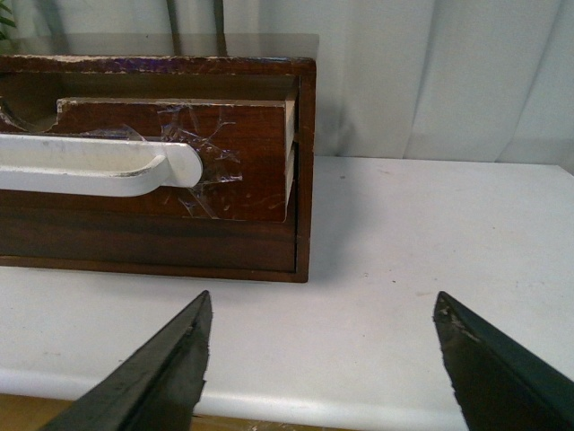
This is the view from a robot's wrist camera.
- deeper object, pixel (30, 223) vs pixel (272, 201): pixel (30, 223)
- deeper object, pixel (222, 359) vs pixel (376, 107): pixel (376, 107)
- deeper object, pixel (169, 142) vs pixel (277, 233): pixel (277, 233)
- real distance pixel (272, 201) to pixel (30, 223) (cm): 27.3
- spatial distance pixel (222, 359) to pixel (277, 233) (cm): 11.8
